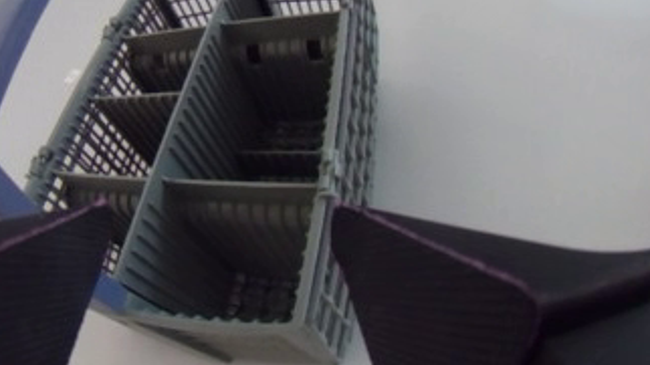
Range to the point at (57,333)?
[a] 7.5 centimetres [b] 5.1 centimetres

a

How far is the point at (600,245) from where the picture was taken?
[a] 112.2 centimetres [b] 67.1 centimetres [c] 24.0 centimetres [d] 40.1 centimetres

c

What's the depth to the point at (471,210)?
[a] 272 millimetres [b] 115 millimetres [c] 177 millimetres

a

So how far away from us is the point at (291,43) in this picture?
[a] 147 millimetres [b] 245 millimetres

b

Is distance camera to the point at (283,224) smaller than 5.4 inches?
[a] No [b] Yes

a

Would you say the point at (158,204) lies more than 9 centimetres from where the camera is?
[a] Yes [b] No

a

